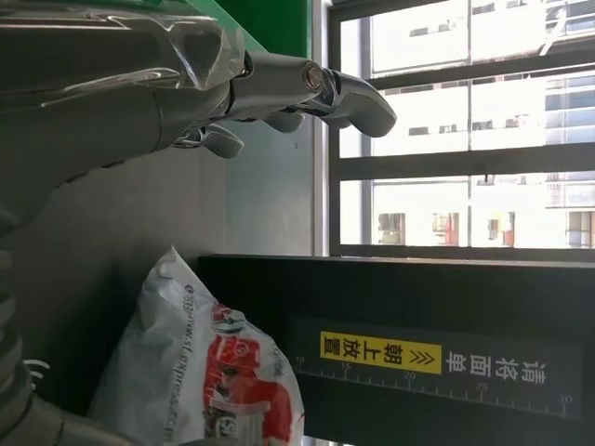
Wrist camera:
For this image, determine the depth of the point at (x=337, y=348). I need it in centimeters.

I'd estimate 30.4 cm.

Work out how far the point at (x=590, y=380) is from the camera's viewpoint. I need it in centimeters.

Roughly 24.1 cm from the viewpoint.

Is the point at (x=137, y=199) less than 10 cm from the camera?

nope

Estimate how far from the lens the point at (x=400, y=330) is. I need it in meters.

The point at (x=400, y=330) sits about 0.287 m away.

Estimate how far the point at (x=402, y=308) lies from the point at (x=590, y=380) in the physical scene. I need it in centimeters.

Best guess: 11.6 cm.

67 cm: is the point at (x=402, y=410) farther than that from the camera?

nope

